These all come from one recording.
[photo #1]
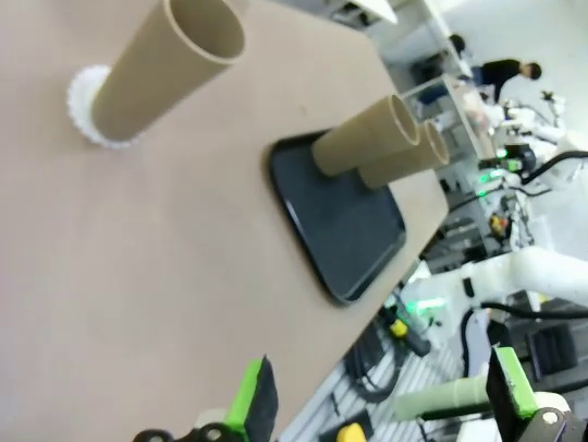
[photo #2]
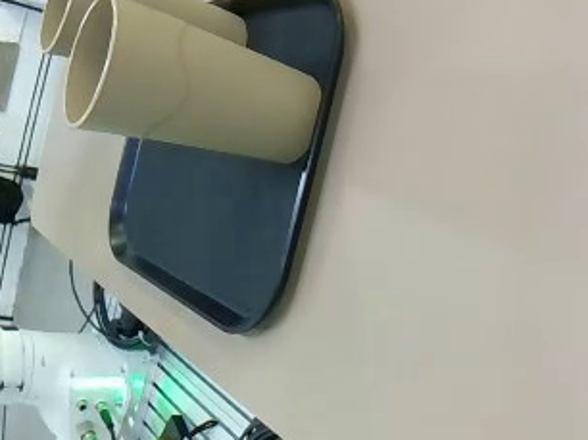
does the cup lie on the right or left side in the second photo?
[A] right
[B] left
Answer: [B]
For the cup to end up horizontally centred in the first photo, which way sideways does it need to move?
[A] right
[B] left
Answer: [B]
